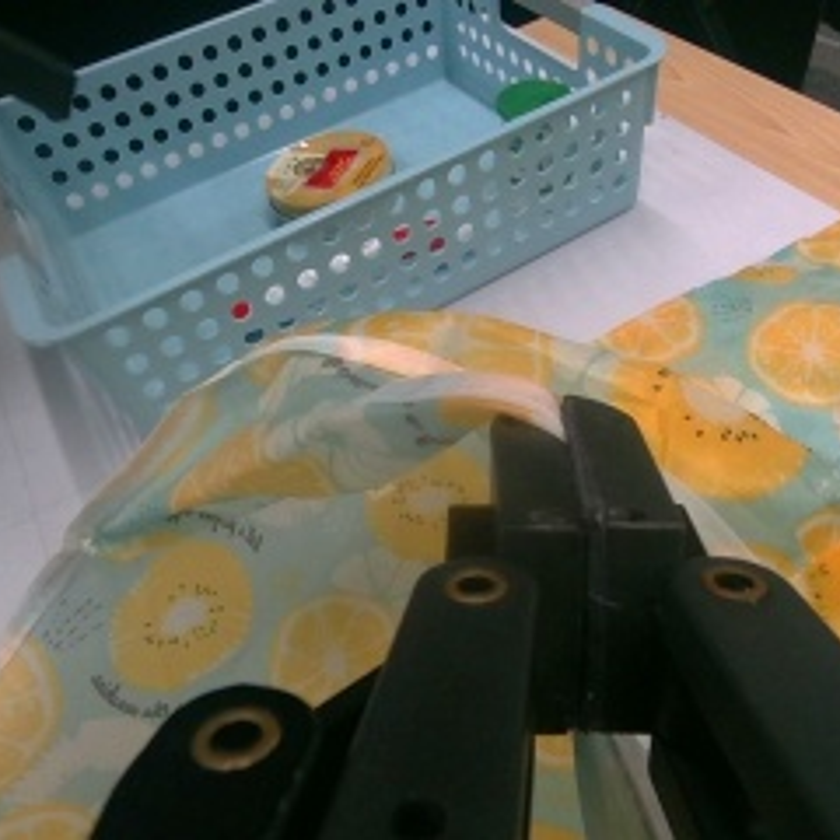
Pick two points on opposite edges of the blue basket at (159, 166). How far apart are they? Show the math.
Physical span ≈ 29.0 cm
Edge pixels: (4, 290), (659, 42)
Span in the image = √((659 - 4)² + (290 - 42)²) = 700 px
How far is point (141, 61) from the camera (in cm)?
41.0
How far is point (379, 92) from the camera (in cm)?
48.9
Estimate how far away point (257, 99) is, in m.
0.458
